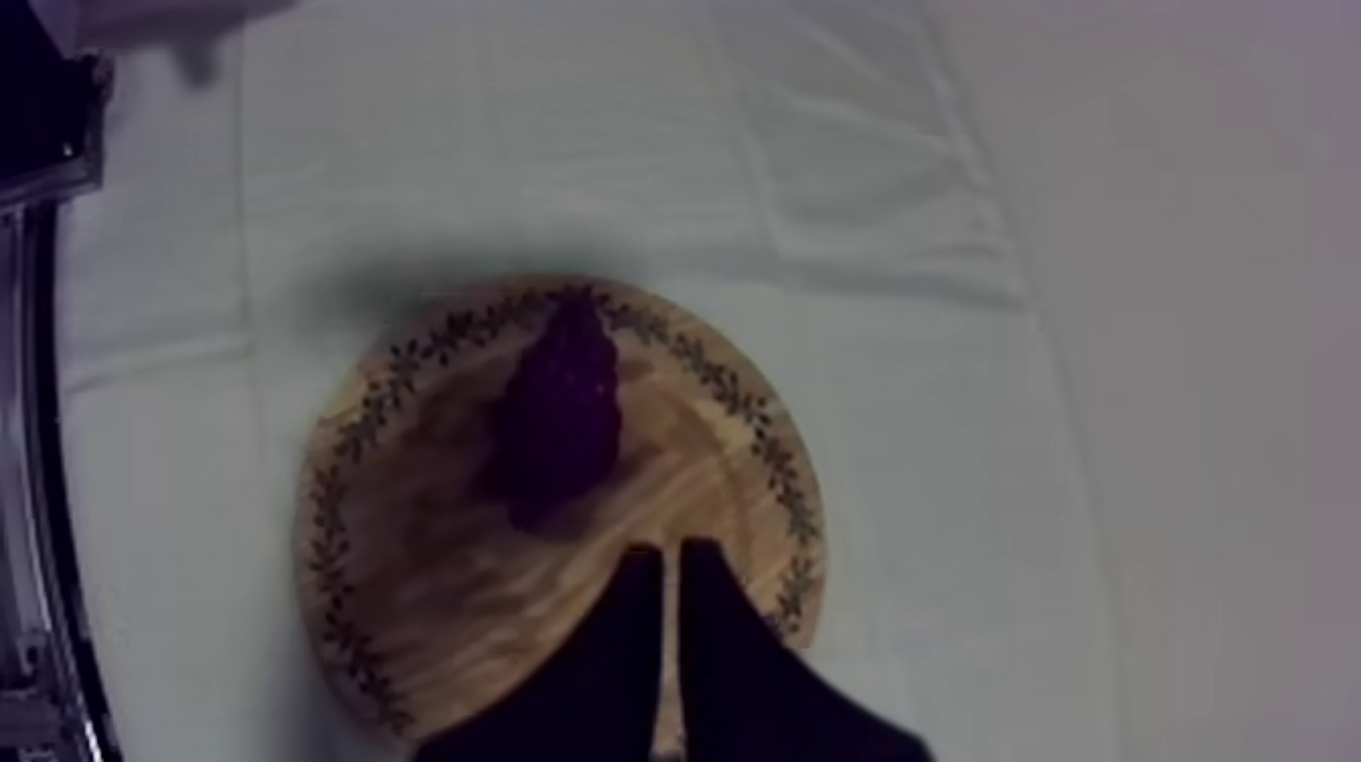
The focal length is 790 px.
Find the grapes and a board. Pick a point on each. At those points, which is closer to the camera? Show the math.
Grapes: pixel (562, 406), depth ≈ 39.7 cm
Board: pixel (667, 467), depth ≈ 45.7 cm
Comparison: 39.7 < 45.7
Answer: grapes
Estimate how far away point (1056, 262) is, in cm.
55.8
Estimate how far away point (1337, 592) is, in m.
0.39
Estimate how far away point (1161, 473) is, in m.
0.51
